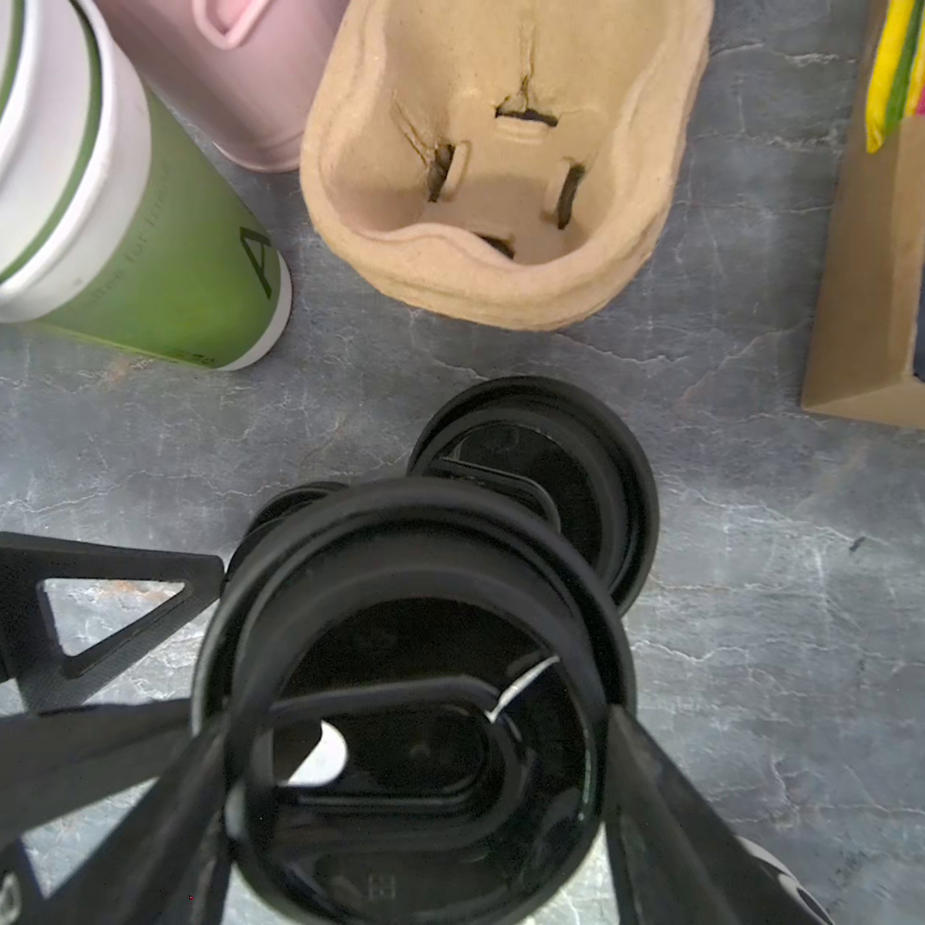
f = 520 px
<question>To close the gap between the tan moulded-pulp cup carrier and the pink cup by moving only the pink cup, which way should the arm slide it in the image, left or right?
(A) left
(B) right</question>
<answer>B</answer>
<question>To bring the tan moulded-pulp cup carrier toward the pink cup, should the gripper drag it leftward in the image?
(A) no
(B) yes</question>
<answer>B</answer>
